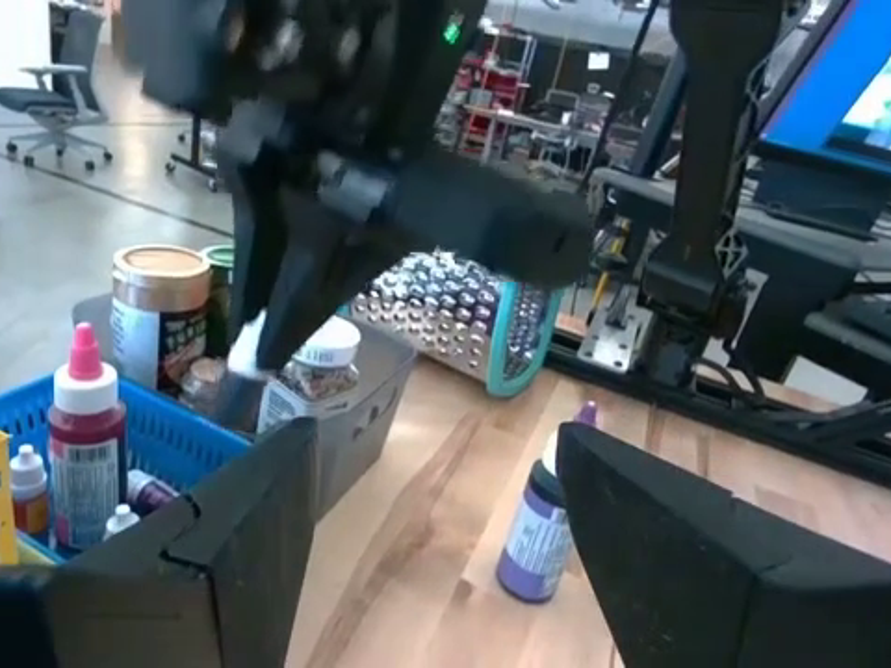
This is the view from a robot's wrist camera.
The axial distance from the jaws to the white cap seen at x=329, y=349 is 8.2 inches.
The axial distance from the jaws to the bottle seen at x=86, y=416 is 5.9 inches.
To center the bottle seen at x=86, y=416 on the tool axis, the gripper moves 5.8 inches left and 2.8 inches down.
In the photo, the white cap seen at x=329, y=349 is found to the left of the gripper.
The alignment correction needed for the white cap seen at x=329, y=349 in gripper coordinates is 1.6 inches left and 2.4 inches down.
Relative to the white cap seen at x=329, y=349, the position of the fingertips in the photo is lower.
